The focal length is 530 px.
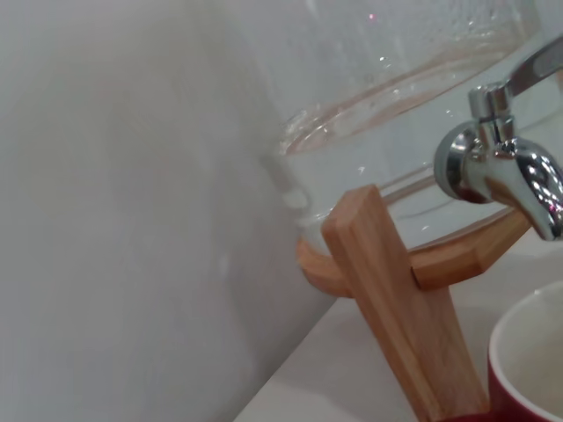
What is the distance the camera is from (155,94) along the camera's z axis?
14.00 inches

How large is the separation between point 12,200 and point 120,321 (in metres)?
0.094

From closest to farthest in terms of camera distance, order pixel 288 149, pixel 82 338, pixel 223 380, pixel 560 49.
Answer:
pixel 560 49
pixel 288 149
pixel 82 338
pixel 223 380

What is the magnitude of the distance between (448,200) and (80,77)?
0.732 feet

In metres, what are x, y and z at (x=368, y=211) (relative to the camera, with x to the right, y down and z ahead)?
(0.036, -0.001, 0.208)

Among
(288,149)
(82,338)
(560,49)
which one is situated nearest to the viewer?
(560,49)

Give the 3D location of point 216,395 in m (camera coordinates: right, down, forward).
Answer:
(-0.040, 0.125, 0.369)

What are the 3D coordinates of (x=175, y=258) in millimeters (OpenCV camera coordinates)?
(-66, 30, 356)

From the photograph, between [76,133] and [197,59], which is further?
[197,59]

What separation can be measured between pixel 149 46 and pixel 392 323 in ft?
0.815

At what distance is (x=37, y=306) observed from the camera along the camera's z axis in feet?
0.963

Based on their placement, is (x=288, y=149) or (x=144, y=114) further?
(x=144, y=114)

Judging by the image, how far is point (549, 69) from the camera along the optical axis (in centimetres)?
18.4

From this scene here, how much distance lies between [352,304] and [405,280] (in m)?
0.207

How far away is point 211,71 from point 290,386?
230mm

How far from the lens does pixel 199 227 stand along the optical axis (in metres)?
0.372

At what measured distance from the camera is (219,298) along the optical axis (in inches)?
14.89

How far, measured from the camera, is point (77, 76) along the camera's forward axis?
1.049ft

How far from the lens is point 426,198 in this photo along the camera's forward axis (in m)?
0.233

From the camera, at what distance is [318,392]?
346mm

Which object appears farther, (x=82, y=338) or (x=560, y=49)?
(x=82, y=338)

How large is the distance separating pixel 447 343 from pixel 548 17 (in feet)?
0.486

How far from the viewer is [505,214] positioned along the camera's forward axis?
22.6cm
